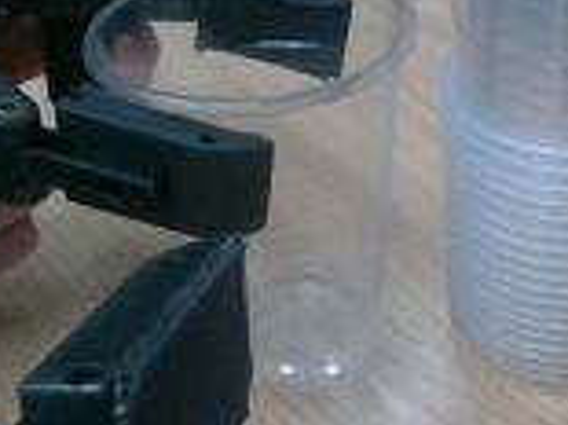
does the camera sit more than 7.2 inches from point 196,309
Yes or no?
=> no
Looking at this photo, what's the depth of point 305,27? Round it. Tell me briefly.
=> Maybe 8 inches.
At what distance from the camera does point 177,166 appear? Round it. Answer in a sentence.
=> I'd say 6 inches.
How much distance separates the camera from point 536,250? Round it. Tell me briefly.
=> Around 8 inches.
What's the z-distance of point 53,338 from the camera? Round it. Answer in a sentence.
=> Its depth is about 11 inches.
